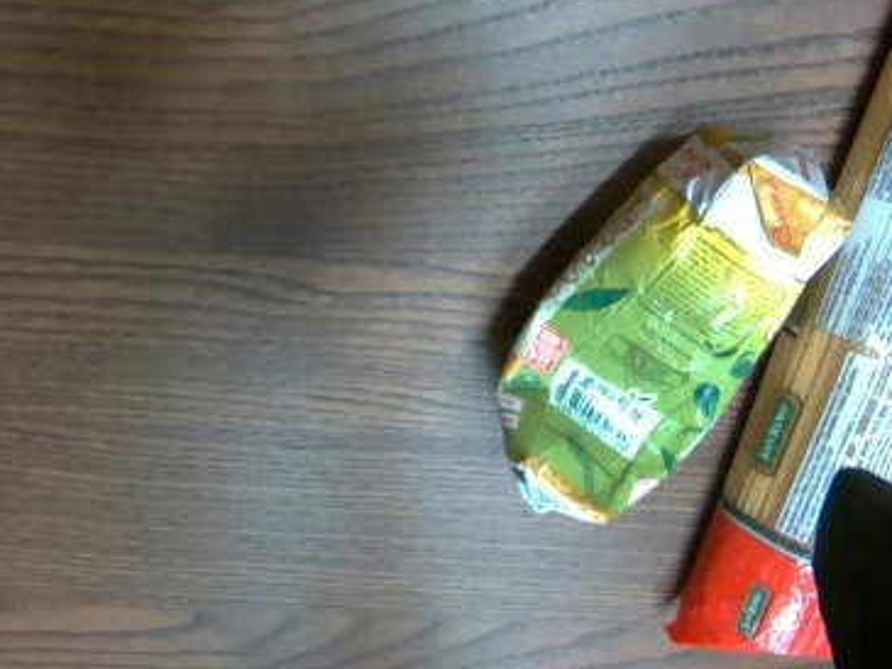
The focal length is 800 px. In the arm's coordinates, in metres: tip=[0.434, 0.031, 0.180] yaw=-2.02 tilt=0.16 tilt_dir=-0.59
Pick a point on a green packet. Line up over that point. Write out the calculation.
Green packet: pixel (663, 311)
Going straight down, the gripper lands at: (374, 168)
Offset right in the image ≈ 0.089 m
Offset up in the image ≈ -0.035 m
Image right, in the arm's axes = (cos(yaw), sin(yaw)) = (cos(-2.02), sin(-2.02)) = (-0.434, -0.901)
Image up, in the arm's axes = (-sin(yaw), cos(yaw)) = (0.901, -0.434)
Move = offset right · image right + offset up · image up = 0.089 · (-0.434, -0.901) + (-0.035) · (0.901, -0.434) = (-0.070, -0.065) m
Goal = tip + move = (0.434, 0.031) + (-0.070, -0.065) = (0.364, -0.034) m
Distance to move = √((-0.070)² + (-0.065)²) = 0.096 m
Lined up already (within 0.02 m)? 0.096 ≥ 0.02, so no
